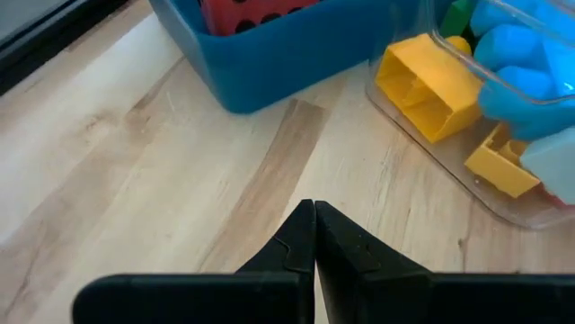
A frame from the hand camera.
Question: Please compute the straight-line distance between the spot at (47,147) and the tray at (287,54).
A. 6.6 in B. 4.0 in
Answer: A

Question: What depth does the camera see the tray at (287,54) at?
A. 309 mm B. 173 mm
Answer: B

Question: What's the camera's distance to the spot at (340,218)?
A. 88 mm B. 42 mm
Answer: A

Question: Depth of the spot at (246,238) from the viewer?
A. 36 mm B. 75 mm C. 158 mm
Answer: C

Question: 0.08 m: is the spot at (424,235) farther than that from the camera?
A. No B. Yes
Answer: B

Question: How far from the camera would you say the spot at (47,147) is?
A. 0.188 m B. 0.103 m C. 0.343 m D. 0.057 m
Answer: A

